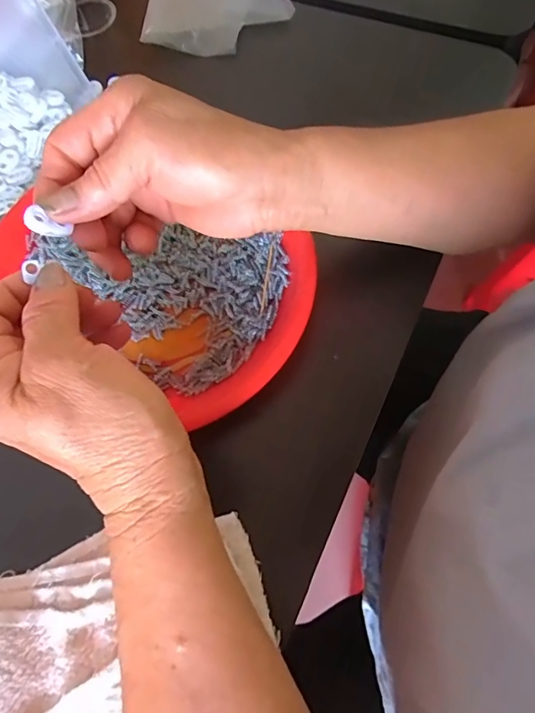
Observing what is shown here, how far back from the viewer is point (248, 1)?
0.43m

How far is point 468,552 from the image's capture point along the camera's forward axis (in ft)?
0.74

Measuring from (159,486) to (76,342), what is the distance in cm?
7.0

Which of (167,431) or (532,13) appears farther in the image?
(532,13)

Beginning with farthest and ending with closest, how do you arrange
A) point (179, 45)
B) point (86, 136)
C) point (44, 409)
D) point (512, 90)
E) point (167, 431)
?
point (512, 90) > point (179, 45) > point (86, 136) > point (167, 431) > point (44, 409)

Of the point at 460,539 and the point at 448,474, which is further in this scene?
the point at 448,474

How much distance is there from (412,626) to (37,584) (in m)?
0.21

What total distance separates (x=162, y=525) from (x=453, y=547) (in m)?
0.15

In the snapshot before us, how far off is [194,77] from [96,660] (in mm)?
581

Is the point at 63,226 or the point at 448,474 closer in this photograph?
the point at 63,226

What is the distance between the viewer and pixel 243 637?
0.20 meters

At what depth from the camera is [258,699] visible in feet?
0.63

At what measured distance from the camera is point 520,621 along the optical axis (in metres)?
0.19

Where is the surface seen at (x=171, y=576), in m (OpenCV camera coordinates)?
(-0.038, 0.086, 0.188)

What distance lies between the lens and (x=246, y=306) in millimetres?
313

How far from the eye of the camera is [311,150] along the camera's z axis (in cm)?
22.2

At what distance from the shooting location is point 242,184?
0.22 meters

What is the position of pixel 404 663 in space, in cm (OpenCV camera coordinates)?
(7.7, 17.0, 26.9)

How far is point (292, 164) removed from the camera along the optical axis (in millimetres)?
218

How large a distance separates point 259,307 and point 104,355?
0.14 m

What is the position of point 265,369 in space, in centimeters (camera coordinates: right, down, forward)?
(-0.1, 0.7, 28.9)

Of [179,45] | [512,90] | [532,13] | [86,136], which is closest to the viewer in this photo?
[86,136]

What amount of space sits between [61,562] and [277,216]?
226 mm
